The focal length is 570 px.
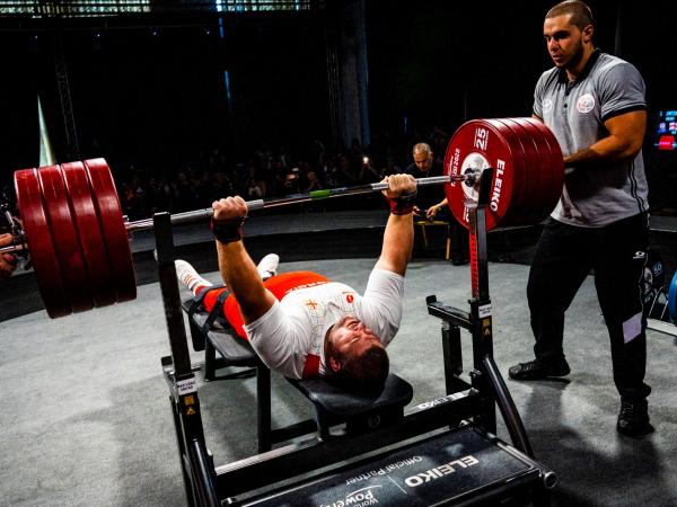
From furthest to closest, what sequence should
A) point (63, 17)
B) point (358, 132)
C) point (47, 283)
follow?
1. point (358, 132)
2. point (63, 17)
3. point (47, 283)

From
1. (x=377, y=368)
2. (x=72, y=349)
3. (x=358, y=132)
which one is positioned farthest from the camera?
(x=358, y=132)

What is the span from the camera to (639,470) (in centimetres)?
200

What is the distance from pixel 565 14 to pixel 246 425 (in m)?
2.08

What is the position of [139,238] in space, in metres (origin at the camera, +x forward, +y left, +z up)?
(7.49, 2.62, 0.20)

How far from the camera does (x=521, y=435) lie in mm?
1892

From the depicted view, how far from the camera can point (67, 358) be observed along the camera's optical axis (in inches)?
136

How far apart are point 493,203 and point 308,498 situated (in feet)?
3.96

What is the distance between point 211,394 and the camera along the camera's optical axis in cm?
283

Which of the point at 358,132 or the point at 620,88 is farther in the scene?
the point at 358,132

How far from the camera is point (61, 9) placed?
8033 mm

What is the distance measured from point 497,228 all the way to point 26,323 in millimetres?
3633

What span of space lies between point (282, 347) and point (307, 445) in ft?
1.02

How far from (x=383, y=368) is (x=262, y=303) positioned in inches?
16.7

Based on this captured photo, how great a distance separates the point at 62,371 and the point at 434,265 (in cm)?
310

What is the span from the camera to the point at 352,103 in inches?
396

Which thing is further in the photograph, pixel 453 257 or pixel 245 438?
pixel 453 257

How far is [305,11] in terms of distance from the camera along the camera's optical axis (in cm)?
951

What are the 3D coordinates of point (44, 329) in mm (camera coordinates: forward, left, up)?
(4060, 2104, -545)

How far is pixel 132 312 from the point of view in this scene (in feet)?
14.0

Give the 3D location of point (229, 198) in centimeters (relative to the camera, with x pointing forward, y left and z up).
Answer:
(171, 33, 16)

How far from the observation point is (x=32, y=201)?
138 centimetres

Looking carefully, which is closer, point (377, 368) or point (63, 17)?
point (377, 368)
